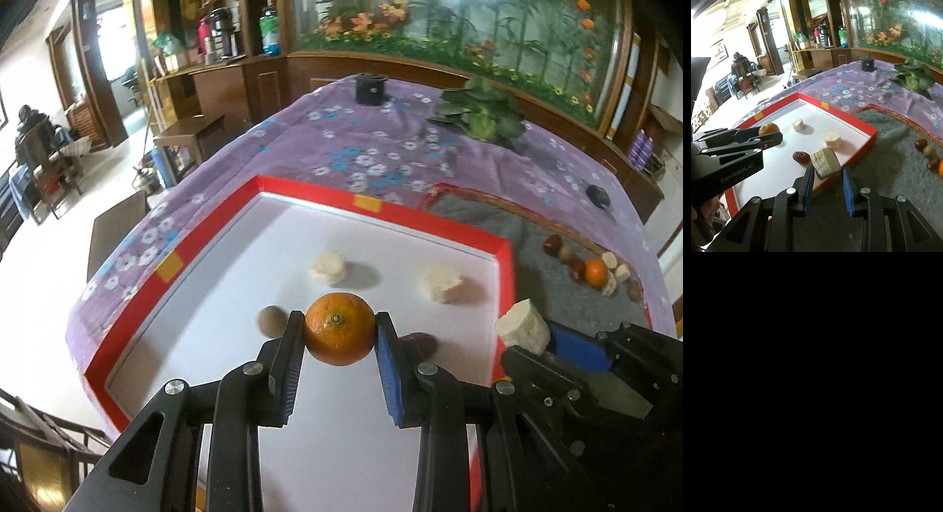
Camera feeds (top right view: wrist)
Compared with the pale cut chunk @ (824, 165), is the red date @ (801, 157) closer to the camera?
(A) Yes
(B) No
B
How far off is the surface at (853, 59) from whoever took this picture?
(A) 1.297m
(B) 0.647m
A
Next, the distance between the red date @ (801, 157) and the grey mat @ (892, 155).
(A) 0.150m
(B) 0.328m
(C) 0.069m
A
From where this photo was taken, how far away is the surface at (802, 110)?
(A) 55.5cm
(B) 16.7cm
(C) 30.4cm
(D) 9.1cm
C
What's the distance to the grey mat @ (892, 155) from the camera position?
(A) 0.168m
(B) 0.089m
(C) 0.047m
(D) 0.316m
A
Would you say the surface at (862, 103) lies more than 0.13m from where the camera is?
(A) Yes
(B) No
A
